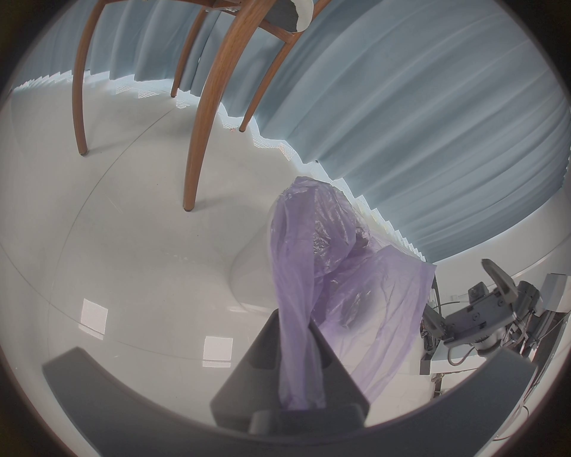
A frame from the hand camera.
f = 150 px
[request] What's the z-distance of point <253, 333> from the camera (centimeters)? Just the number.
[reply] 31.2
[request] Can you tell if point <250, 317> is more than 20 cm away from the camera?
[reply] yes
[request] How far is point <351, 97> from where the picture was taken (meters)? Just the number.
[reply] 0.416
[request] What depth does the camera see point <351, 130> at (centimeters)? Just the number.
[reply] 57.7
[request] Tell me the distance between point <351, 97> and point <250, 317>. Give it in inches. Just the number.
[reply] 29.6
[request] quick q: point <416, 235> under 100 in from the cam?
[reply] yes
